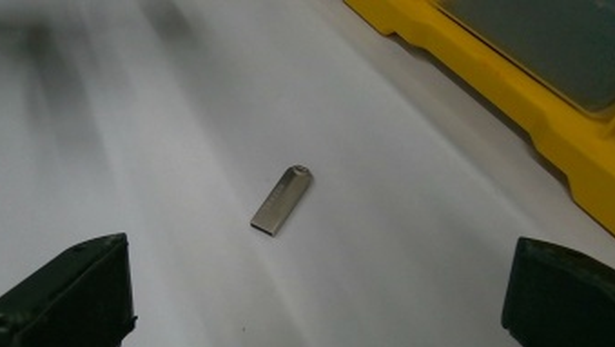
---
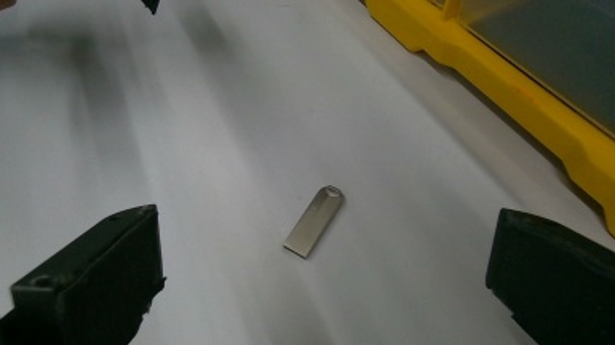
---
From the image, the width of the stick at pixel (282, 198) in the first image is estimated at 1.4 cm.
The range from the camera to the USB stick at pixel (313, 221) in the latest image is 16.6 cm.
